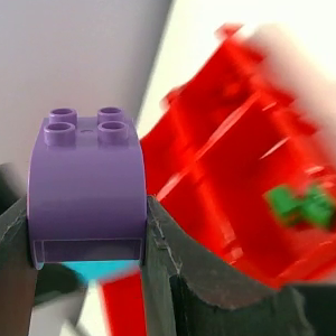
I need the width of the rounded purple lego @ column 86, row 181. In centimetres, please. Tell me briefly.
About 3.3 centimetres, judging by the image.
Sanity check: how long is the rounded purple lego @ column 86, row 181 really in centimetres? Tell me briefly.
4.8 centimetres end to end.
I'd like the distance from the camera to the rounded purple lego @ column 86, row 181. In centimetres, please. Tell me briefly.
Somewhere near 12.4 centimetres.
